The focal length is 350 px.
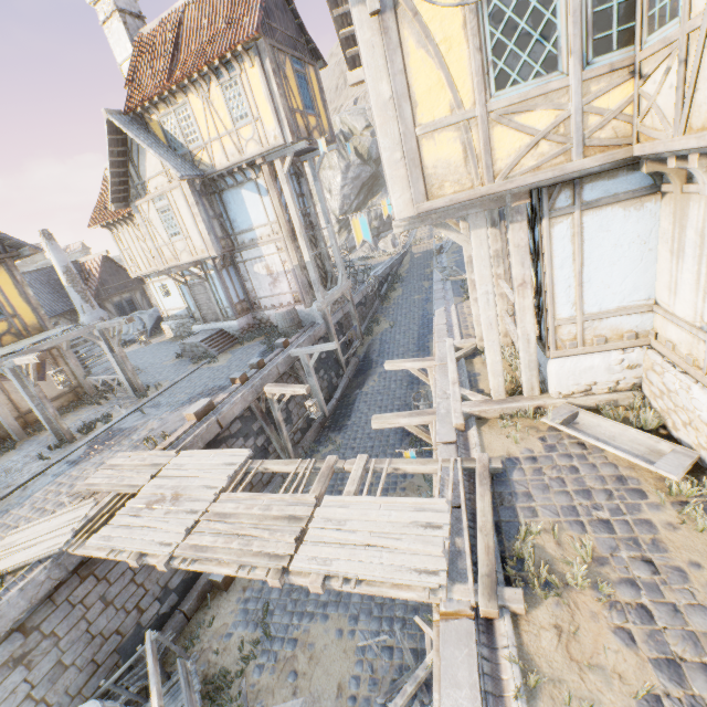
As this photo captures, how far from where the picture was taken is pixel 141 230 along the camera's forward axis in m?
18.2

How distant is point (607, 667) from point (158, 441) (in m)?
10.0

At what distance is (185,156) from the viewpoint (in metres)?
14.2

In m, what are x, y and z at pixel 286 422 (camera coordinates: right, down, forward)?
(-2.40, 2.48, 12.69)

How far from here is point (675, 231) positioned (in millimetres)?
4879

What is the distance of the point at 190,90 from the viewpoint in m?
12.9

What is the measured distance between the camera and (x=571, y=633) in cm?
353

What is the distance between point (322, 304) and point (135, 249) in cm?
1166

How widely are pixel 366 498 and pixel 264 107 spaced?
13170 mm

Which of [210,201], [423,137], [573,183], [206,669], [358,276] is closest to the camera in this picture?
[423,137]

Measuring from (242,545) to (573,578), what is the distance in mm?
4369

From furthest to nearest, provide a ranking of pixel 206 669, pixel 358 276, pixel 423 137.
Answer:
pixel 358 276, pixel 206 669, pixel 423 137

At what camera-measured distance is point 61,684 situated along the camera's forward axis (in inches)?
248

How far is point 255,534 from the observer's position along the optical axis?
540cm

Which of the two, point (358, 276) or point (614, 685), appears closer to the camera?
point (614, 685)

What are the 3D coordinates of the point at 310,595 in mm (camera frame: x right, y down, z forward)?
(-966, 5509, 8031)

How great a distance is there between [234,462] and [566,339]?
677cm

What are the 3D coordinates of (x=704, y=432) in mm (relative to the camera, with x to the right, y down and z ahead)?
(4589, 1033, 4625)

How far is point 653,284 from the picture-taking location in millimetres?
5566

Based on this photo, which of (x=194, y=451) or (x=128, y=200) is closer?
(x=194, y=451)

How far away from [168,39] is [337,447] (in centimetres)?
1652

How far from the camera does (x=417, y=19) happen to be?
431cm

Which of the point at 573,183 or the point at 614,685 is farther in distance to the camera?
the point at 573,183
